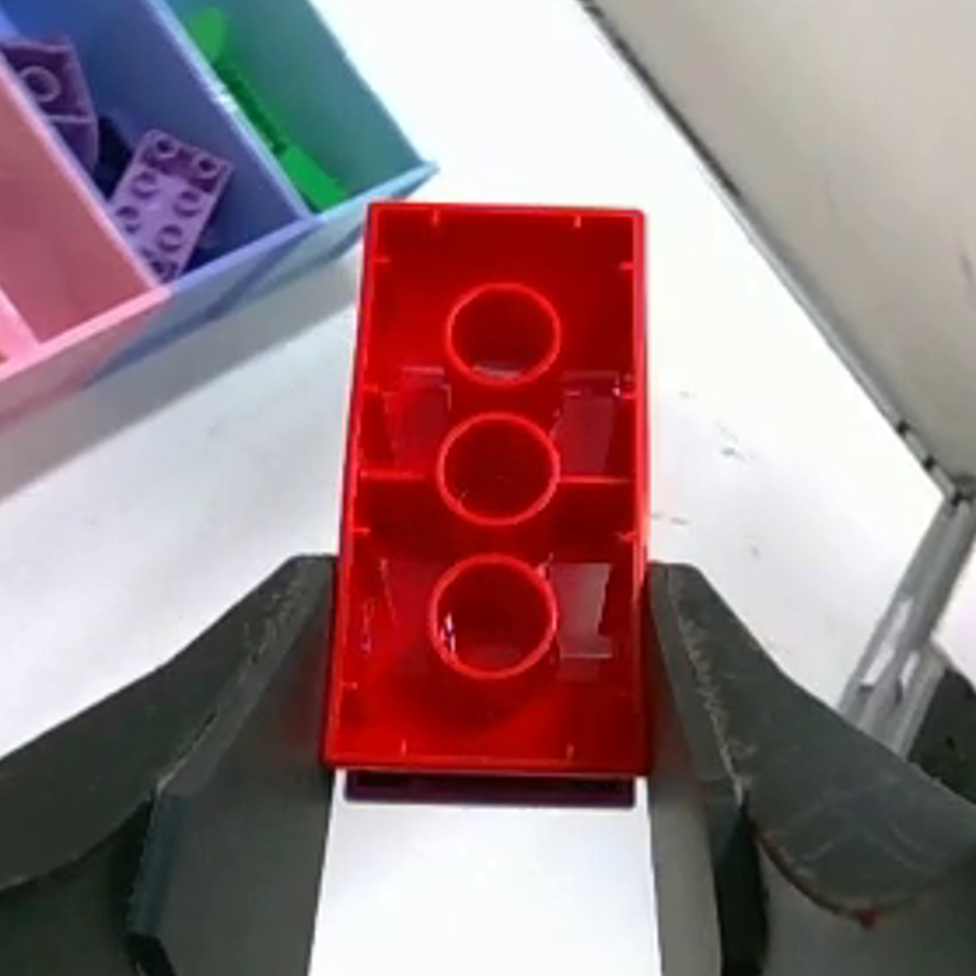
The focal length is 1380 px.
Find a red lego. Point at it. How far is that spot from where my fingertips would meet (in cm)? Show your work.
Where the fingertips would meet: pixel (491, 594), depth ≈ 14.9 cm
Red lego: pixel (491, 494), depth ≈ 15.0 cm
Ahead = object depth - fingertip depth = 15.0 - 14.9 = 0.1 cm
Right of the fingertips ≈ 0.0 cm
Down from the fingertips ≈ -1.1 cm
Total distance = sqrt(ahead^2 + right^2 + down^2) = sqrt(0.1^2 + 0.0^2 + (-1.1)^2) = 1.1 cm
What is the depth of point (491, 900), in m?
0.515
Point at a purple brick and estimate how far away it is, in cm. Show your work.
Position in the image: (173, 183)
Edges: (118, 183), (203, 225)
Size in the image = sqrt((203 - 118)^2 + (225 - 183)^2) = 95 px
Physical size ≈ 3.2 cm
Distance = focal length * physical size / size in the image = 1380 * 3.2 / 95 = 46.5 cm
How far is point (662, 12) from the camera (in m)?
0.890
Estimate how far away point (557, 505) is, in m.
0.143
